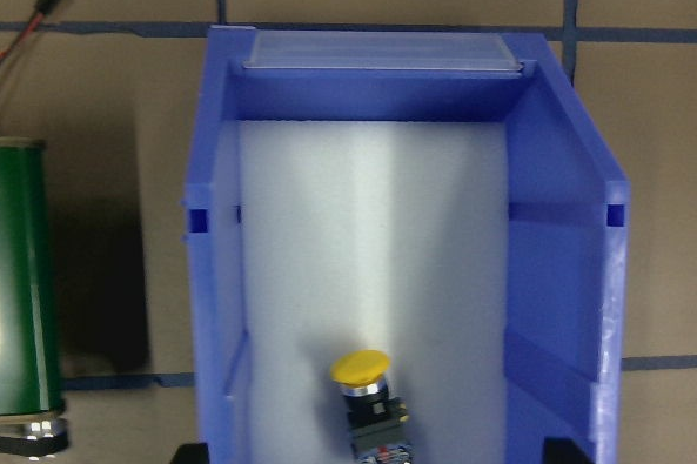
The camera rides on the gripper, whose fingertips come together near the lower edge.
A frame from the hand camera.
Tell the distance of the fingers tips to the yellow button. Roughly is fine. Say it as you would aloud.

eighteen centimetres

